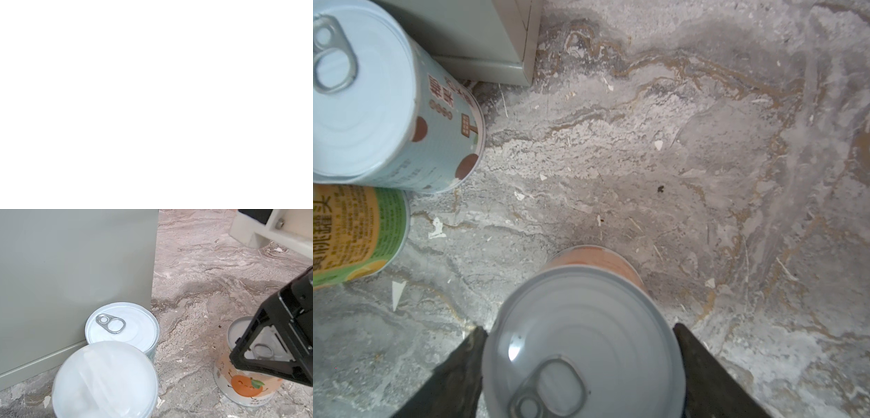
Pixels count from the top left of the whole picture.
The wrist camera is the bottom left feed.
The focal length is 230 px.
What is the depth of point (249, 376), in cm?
22.7
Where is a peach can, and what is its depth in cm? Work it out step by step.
Pixel: (104, 387)
Edge pixels: (51, 395), (150, 417)
Size in the image = sqrt((150 - 51)^2 + (417 - 395)^2) = 101 px
Actual size: about 6.9 cm
Distance from the camera = focal length * actual size / size in the image = 230 * 6.9 / 101 = 15.7 cm
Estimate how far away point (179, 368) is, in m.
0.286
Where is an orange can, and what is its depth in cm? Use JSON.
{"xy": [246, 385], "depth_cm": 23.9}
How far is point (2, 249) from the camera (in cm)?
16.6
